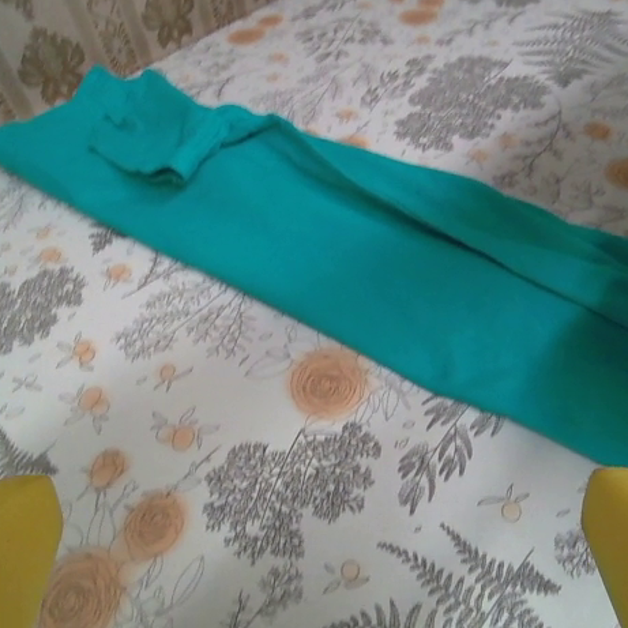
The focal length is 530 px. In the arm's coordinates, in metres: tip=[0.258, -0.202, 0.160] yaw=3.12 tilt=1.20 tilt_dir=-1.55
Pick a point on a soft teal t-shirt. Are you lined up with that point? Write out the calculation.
Soft teal t-shirt: pixel (581, 334)
Where the gripper would land, going straight down: below the picture
Gap right in the picture ≈ 0.123 m
Gap up in the picture ≈ 0.136 m
Picture right, in the arm's axes = (cos(yaw), sin(yaw)) = (cos(3.12), sin(3.12)) = (-1.000, 0.022)
Picture up, in the arm's axes = (-sin(yaw), cos(yaw)) = (-0.022, -1.000)
Move = gap right × picture right + gap up × picture up = 0.123 × (-1.000, 0.022) + 0.136 × (-0.022, -1.000) = (-0.126, -0.133) m
Target = tip + move = (0.258, -0.202) + (-0.126, -0.133) = (0.132, -0.335) m
Distance to move = √((-0.126)² + (-0.133)²) = 0.183 m
Lined up (within 0.02 m)? 0.183 ≥ 0.02, so no
